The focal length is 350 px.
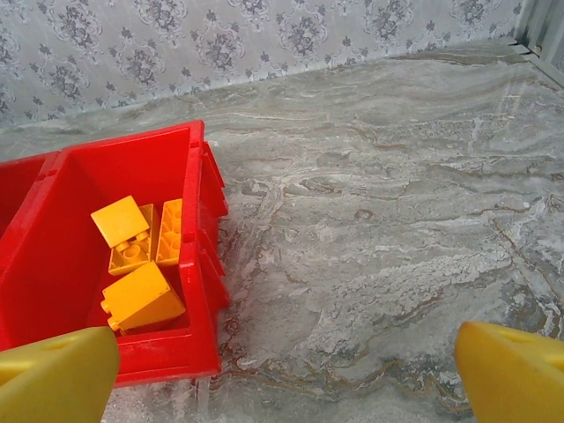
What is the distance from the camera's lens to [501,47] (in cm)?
43.1

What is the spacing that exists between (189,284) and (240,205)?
140 millimetres

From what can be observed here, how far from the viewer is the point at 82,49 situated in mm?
462

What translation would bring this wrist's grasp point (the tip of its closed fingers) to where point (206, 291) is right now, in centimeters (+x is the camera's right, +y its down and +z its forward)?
(-4.8, 1.3, 11.7)

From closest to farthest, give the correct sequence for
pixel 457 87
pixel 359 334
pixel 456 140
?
pixel 359 334
pixel 456 140
pixel 457 87

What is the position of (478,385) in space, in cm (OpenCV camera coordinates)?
(4.8, 4.3, 8.4)

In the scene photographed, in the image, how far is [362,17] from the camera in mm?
455

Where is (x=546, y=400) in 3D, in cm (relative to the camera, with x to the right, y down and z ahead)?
(4.9, 3.5, 6.3)

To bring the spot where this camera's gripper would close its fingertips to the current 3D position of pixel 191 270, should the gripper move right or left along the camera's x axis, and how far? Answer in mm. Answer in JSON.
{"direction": "left", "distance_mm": 49}

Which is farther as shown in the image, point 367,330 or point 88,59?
point 88,59

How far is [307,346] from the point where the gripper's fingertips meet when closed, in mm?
138

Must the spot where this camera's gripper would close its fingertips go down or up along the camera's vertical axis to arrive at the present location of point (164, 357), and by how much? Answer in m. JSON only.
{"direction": "down", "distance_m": 0.046}

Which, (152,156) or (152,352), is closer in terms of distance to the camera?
(152,352)

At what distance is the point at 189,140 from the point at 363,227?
15.6 cm

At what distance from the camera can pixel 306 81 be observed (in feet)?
1.476

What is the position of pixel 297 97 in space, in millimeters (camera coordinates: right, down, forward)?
(18, -142, 426)

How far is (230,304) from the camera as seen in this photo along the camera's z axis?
249 millimetres

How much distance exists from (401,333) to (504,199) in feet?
0.477

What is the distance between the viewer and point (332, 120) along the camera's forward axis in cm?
38.1

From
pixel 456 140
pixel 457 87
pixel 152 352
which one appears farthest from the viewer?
pixel 457 87

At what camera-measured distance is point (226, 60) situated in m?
0.484

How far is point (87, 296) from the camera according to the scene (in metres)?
0.257

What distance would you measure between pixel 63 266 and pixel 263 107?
279 millimetres

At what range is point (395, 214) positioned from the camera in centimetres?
28.0

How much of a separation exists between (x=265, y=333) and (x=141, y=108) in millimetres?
377

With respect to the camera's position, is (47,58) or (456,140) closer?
(456,140)

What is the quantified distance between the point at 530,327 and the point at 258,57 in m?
0.441
